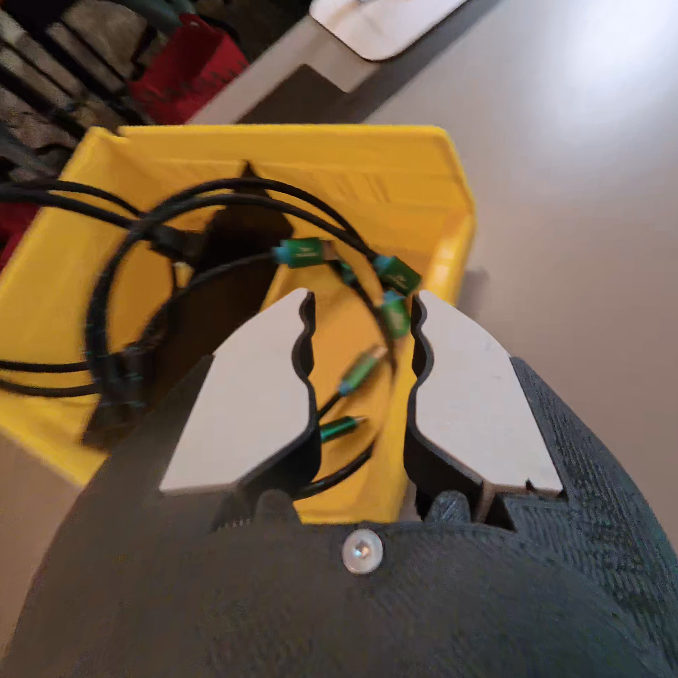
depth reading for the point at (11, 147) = 1580 mm
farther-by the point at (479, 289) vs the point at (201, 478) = 161 mm
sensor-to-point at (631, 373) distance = 182 mm
